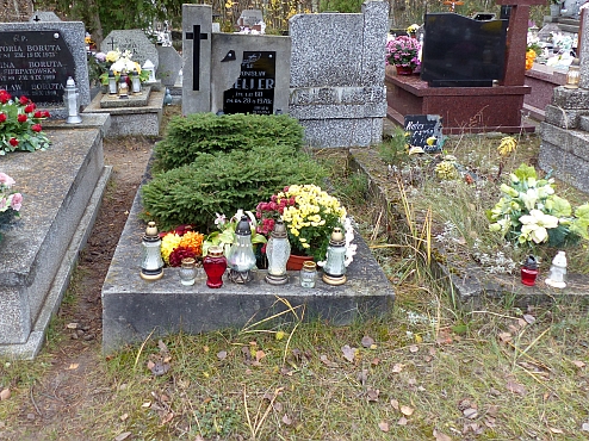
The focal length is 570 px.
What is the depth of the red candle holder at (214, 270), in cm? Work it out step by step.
Endpoints: (214, 246), (214, 288)
Real size ~ 17.1 cm
Apparent size = 288 - 246 = 42 px
Depth = focal length * real size / apparent size = 570 * 17.1 / 42 = 232.1 cm
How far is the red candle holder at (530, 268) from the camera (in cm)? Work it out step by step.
Endpoints: (530, 254), (528, 286)
Real size ~ 13.0 cm
Apparent size = sqrt((530 - 528)**2 + (286 - 254)**2) = 32 px
Depth = focal length * real size / apparent size = 570 * 13.0 / 32 = 231.6 cm
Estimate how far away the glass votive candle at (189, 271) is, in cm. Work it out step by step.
Endpoints: (188, 257), (188, 286)
Real size ~ 11.4 cm
Apparent size = 286 - 257 = 29 px
Depth = focal length * real size / apparent size = 570 * 11.4 / 29 = 224.1 cm
